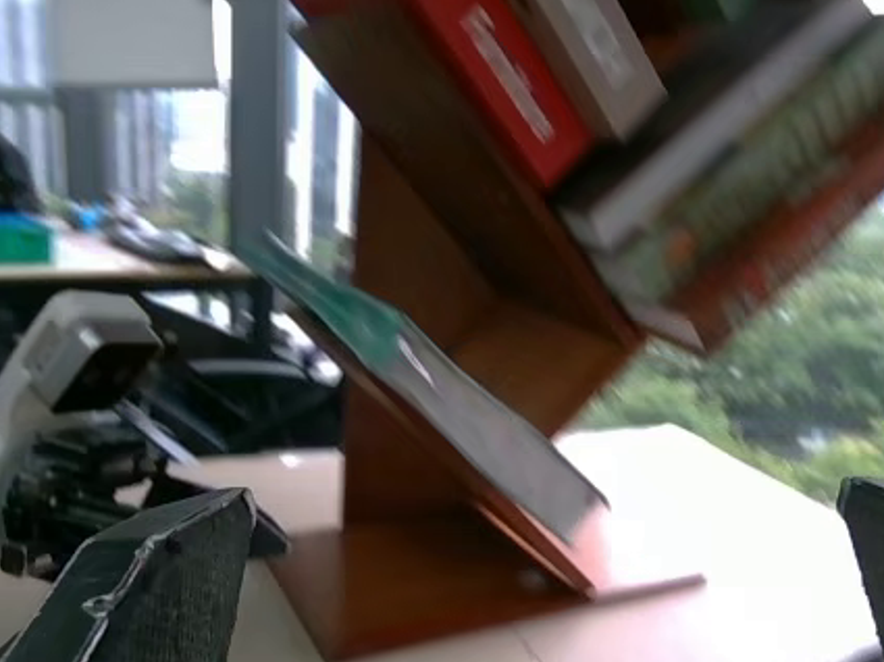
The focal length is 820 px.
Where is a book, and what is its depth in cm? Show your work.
Location: (758, 61)
Edges: (570, 228), (815, 6)
Size in the image = √((815 − 570)² + (228 − 6)²) = 331 px
Actual size ≈ 16.3 cm
Distance from the camera = focal length × actual size ÷ size in the image = 820 × 16.3 ÷ 331 = 40.4 cm
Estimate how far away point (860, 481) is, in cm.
9.8
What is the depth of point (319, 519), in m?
0.60
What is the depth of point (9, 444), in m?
0.36
